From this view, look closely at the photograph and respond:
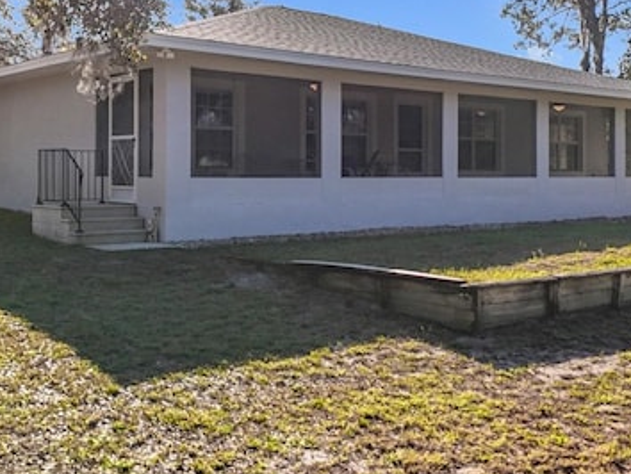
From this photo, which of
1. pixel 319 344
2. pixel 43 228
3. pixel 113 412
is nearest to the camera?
pixel 113 412

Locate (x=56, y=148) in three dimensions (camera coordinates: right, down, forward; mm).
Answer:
(-3996, -1379, 11883)

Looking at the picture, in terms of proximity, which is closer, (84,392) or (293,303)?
(84,392)

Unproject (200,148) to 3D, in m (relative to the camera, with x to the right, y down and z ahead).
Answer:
(-1.49, -1.16, 9.90)

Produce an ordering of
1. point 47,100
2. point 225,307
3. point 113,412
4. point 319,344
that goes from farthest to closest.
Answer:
point 47,100
point 225,307
point 319,344
point 113,412

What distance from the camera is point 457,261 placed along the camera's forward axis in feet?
26.8

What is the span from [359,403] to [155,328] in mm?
1947

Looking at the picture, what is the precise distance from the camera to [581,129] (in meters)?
14.5

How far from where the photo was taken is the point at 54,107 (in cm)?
1202

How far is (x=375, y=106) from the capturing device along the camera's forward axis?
38.0 ft

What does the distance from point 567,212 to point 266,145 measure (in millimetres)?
6592

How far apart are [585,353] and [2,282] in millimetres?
4910

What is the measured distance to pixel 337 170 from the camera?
11.0 meters

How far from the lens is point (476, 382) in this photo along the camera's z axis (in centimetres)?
437

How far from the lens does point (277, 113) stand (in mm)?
10457

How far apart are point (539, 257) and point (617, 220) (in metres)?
6.61

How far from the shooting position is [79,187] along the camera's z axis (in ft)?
34.2

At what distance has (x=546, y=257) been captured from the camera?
8.50 m

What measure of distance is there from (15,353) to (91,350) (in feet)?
1.43

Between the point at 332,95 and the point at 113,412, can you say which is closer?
the point at 113,412

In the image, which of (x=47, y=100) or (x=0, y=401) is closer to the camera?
(x=0, y=401)

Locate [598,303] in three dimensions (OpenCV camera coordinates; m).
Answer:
(2.26, 0.53, 6.00)

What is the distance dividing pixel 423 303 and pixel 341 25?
31.3 ft
